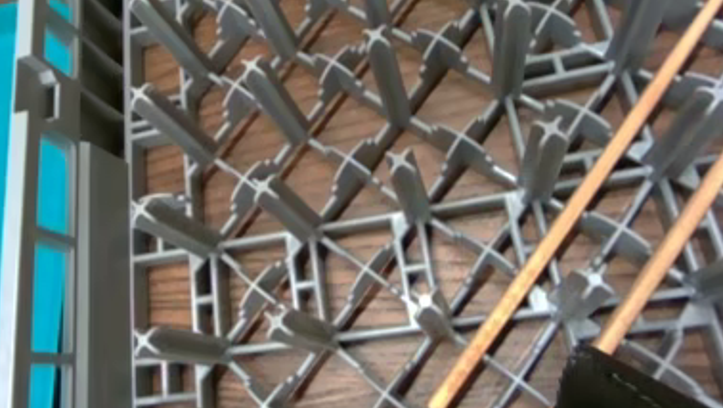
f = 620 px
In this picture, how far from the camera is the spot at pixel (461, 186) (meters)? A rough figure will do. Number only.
0.32
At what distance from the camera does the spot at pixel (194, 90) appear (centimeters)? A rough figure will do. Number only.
35
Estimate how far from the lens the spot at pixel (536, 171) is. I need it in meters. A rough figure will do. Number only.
0.26
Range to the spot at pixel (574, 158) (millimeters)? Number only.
301
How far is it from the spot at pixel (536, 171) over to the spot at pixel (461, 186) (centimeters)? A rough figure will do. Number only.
6
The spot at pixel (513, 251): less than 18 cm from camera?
No.
